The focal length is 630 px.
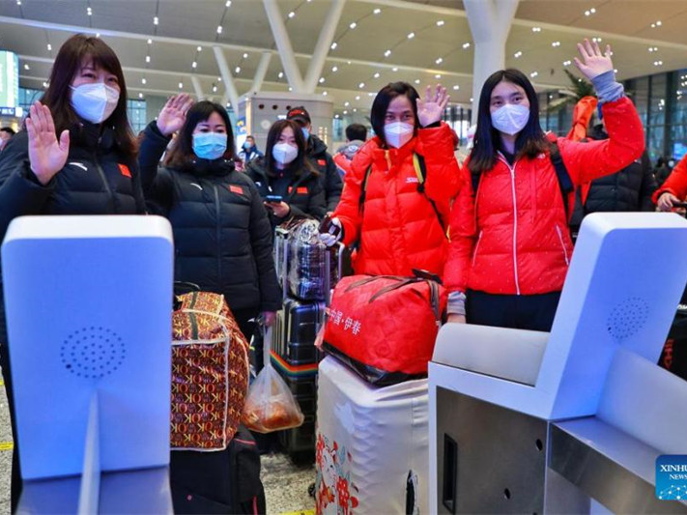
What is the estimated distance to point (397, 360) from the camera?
1.88 metres

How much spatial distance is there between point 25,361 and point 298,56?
21.3m

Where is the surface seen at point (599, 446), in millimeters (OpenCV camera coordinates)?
(354, 262, 881)

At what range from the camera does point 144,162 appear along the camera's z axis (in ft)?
7.53

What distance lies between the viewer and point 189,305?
5.25 ft

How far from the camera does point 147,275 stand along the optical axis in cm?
75

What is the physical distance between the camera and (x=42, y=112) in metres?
1.36

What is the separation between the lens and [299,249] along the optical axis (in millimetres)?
3017

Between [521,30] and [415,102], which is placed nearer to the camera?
[415,102]

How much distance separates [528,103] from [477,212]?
1.33 feet

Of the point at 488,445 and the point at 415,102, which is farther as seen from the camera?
the point at 415,102

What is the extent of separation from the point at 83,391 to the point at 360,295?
4.23 ft

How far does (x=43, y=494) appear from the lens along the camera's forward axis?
0.78m

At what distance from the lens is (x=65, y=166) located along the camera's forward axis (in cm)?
160

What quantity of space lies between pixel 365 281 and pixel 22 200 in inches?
43.2

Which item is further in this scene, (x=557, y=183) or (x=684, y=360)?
(x=684, y=360)

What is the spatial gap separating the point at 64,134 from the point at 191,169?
1.34 metres

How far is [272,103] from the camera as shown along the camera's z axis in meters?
14.9

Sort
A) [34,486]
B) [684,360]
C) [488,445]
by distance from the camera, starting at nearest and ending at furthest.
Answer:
[34,486], [488,445], [684,360]

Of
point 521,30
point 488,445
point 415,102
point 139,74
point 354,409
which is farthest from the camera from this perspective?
point 139,74

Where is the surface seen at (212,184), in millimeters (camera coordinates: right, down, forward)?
(-554, -310, 2650)

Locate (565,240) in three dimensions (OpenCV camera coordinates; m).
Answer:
(0.72, -0.06, 2.08)

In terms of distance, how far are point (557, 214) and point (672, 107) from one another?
23618mm
